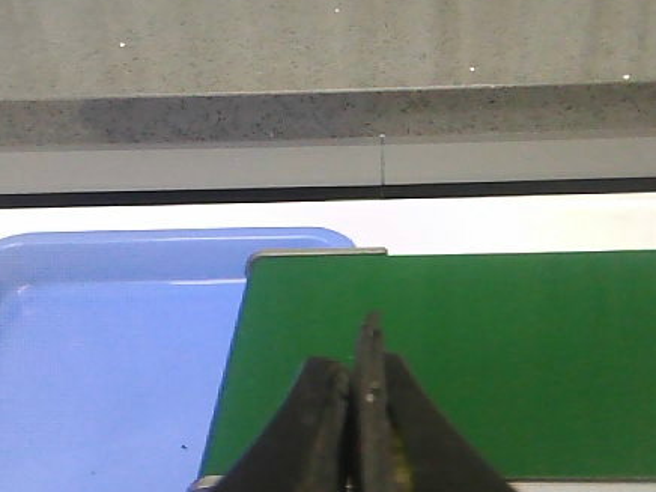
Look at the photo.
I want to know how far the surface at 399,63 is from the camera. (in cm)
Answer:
Looks like 58.0 centimetres.
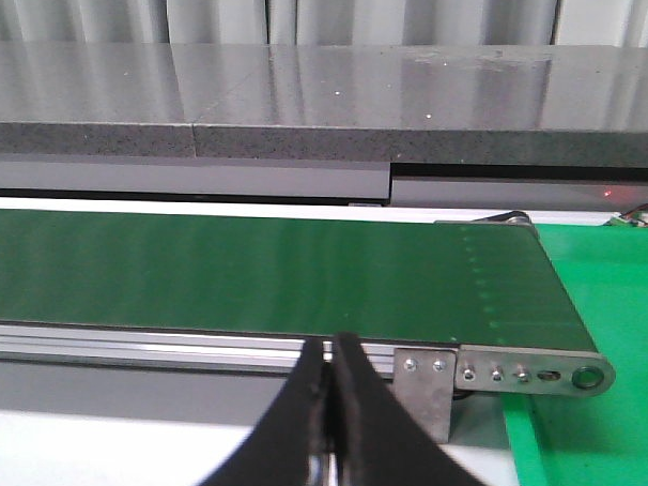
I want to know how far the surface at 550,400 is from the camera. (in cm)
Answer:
Looks like 33.2 centimetres.
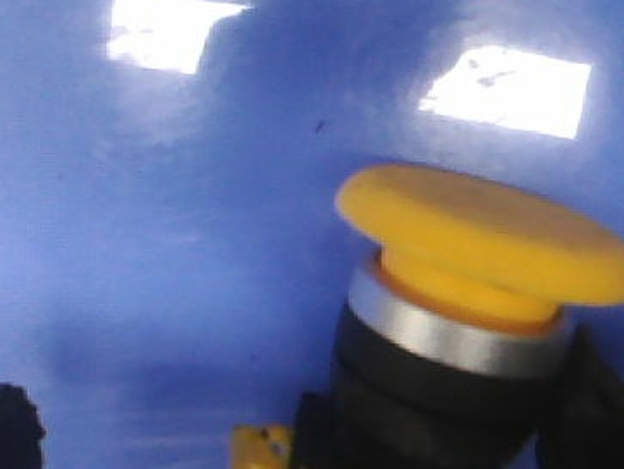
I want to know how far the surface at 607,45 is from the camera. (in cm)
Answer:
Looks like 12.3 centimetres.
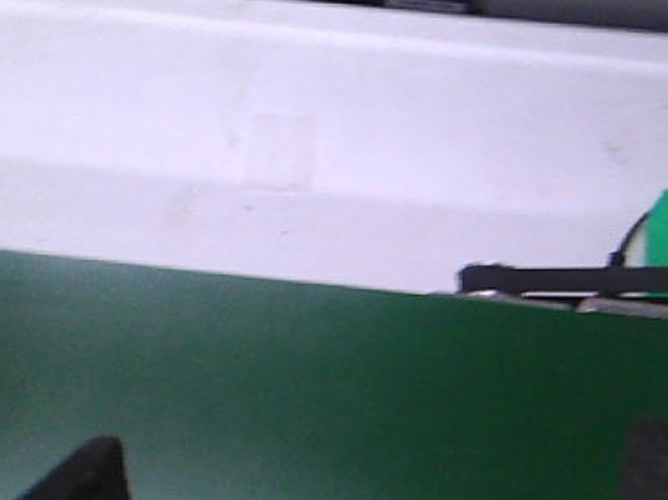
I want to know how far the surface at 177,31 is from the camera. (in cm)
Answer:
Looks like 42.3 centimetres.
